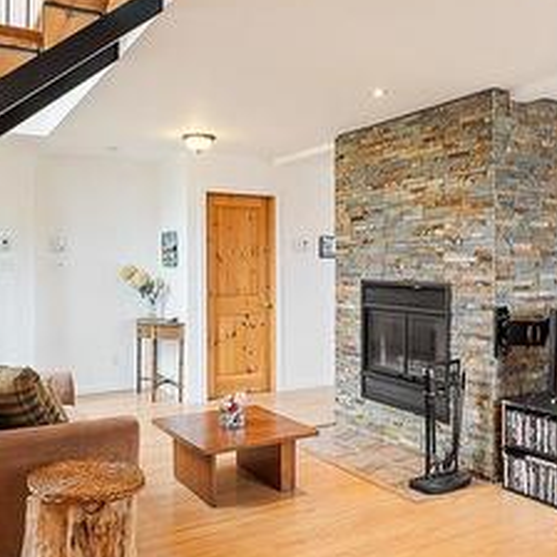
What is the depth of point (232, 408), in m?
3.836
